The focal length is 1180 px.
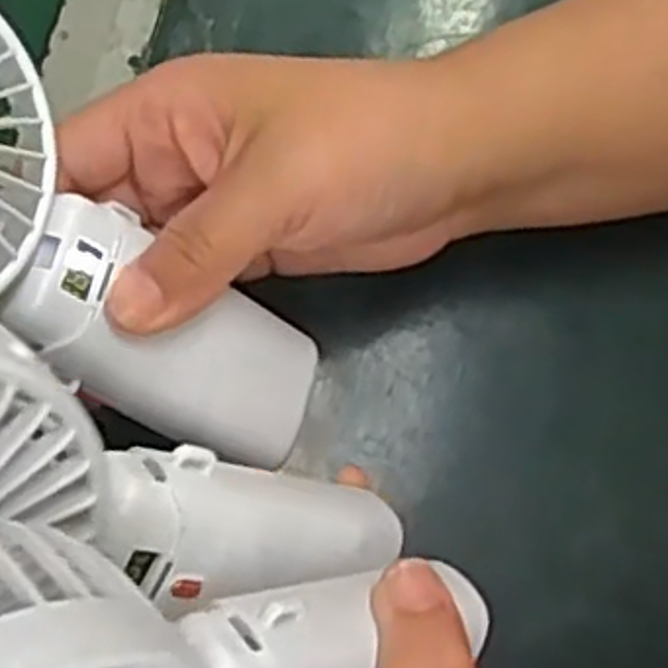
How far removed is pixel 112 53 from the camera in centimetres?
40.1

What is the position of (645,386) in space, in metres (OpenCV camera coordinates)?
(0.100, 0.017, 0.389)

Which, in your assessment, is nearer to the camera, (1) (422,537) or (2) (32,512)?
(2) (32,512)

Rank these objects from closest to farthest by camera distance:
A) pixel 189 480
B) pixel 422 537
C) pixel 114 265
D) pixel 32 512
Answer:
pixel 32 512 < pixel 189 480 < pixel 114 265 < pixel 422 537

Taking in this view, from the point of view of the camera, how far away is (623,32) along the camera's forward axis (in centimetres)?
32.5

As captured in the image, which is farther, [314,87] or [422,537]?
[422,537]

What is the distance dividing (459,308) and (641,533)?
90mm

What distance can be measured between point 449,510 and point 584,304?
83 millimetres

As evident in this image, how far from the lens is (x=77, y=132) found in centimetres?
30.2

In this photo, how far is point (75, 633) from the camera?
0.176m

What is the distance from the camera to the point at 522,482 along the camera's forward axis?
1.224 ft

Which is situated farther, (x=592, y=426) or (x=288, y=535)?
(x=592, y=426)

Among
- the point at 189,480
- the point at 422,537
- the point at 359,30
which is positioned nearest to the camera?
the point at 189,480

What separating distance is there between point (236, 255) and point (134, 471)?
0.060 metres

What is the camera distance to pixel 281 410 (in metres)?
0.324

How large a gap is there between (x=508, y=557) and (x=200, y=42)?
0.196 metres

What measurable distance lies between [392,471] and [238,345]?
0.077 meters

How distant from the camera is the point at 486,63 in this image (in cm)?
32.1

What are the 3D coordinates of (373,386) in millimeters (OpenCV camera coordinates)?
(12, 17, 374)

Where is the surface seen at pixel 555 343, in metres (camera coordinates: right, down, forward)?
(0.071, 0.003, 0.388)

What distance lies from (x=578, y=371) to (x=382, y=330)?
65 mm

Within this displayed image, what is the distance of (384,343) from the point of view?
378 millimetres

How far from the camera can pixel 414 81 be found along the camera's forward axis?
1.015ft
